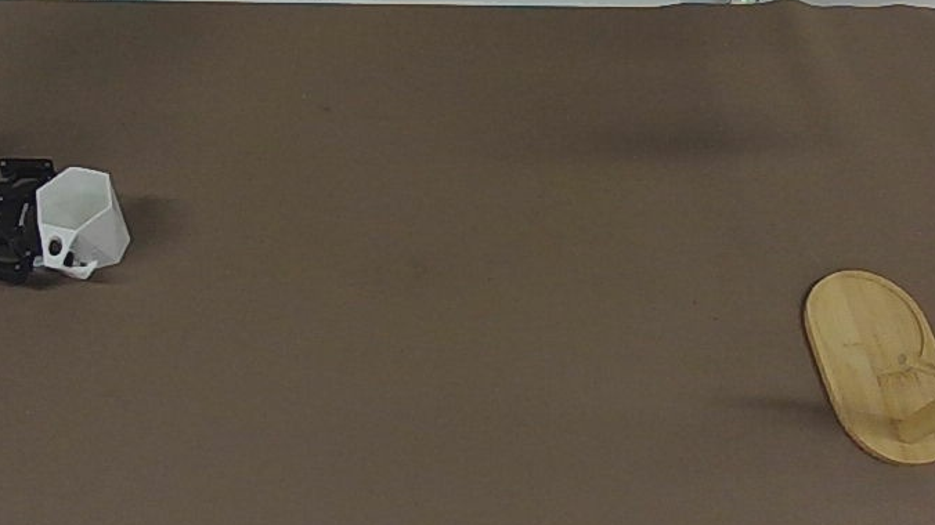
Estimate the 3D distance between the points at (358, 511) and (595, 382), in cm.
28.2
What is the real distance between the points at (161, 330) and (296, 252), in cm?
17.3
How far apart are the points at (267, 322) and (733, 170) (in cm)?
60.3
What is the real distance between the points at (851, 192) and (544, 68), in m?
0.422
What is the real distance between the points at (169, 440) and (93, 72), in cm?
53.8
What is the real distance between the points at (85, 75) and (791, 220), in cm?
93.6
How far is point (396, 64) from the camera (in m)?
1.178
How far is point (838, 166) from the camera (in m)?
1.082
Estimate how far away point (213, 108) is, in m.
1.129
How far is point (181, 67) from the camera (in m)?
1.169
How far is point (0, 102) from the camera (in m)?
1.124
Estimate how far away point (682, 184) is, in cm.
107.0
